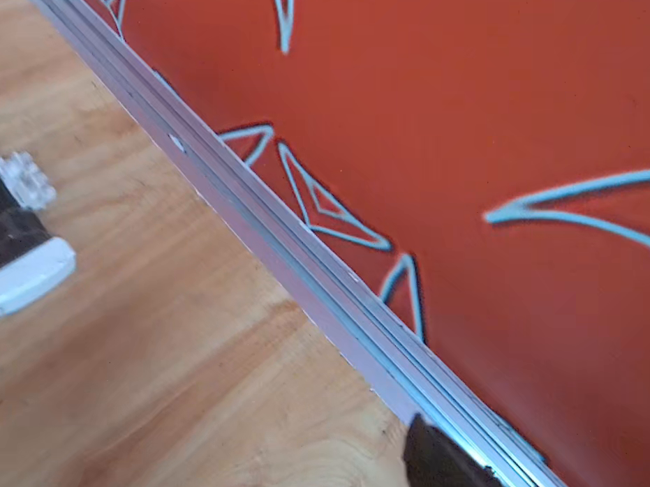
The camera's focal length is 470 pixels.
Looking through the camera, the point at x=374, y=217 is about 33cm away.
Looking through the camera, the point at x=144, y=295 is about 26cm away.
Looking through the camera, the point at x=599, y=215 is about 26cm away.
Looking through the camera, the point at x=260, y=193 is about 36cm away.
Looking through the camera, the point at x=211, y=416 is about 25cm away.
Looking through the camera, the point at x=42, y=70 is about 31cm away.
